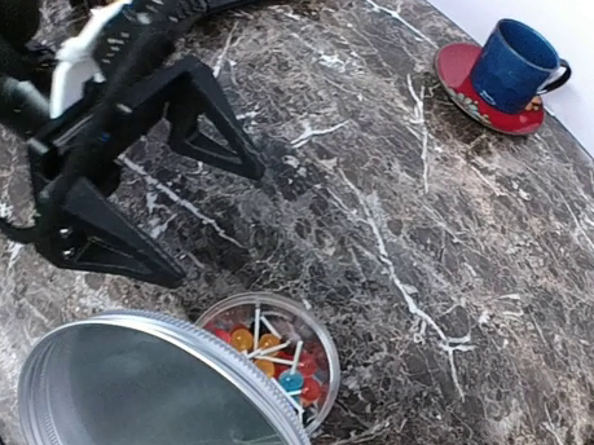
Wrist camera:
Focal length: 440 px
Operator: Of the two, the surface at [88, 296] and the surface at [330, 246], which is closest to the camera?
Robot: surface at [88, 296]
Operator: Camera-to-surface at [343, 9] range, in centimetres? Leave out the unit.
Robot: 54.6
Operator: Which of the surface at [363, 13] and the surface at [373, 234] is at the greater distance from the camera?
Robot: surface at [363, 13]
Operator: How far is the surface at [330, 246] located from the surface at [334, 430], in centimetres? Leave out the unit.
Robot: 14.9
